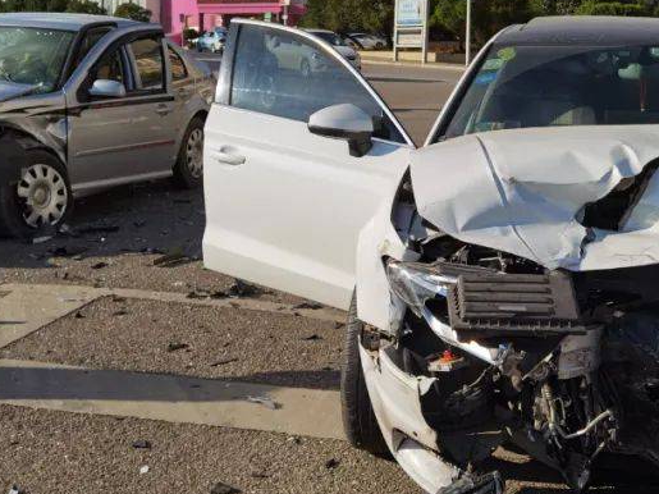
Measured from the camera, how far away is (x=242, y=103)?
5.93m

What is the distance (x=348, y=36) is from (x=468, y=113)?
206ft

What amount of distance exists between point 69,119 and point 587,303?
6236 millimetres

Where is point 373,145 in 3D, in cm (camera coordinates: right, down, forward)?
(20, -47, 513)

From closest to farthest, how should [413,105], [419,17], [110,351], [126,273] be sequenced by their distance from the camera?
[110,351] < [126,273] < [413,105] < [419,17]

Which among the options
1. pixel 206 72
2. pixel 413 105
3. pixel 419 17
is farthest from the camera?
pixel 419 17

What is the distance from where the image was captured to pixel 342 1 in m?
75.6

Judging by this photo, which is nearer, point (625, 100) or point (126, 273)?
point (625, 100)

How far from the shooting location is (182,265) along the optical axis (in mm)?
7913

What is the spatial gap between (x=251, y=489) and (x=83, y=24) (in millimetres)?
6212

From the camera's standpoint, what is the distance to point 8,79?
878 centimetres

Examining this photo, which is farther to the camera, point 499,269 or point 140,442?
point 140,442

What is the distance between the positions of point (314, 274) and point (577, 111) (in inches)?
57.0

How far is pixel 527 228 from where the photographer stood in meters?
3.45

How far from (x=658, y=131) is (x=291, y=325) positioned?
2.94 meters

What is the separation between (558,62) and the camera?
17.1ft

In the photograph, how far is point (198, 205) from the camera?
10.2 meters

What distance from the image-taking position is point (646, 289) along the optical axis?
3396 mm

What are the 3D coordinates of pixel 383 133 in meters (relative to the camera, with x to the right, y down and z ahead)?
(0.25, -0.53, 5.22)

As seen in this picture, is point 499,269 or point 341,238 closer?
point 499,269

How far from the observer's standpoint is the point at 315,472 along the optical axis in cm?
435

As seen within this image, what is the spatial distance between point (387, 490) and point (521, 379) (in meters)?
1.15

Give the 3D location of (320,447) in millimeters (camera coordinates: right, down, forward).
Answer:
(-36, 816, 4607)
